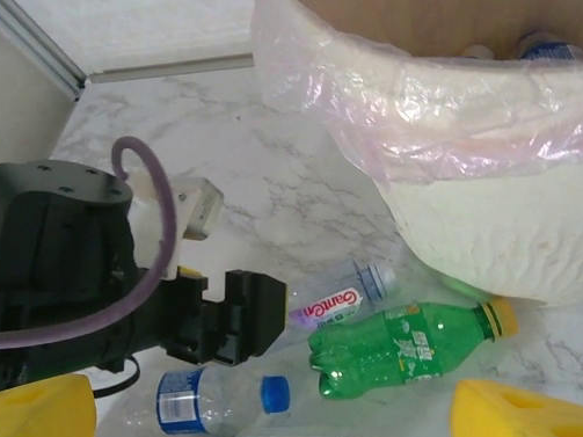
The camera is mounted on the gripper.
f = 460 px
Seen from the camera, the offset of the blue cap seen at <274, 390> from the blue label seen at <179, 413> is 8 centimetres right, 2 centimetres up and 0 centimetres back.
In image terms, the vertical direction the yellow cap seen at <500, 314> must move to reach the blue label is down.
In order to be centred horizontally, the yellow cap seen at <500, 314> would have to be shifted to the left.
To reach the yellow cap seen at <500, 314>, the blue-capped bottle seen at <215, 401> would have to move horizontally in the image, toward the right.
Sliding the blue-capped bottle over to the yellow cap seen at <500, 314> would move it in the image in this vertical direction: up.
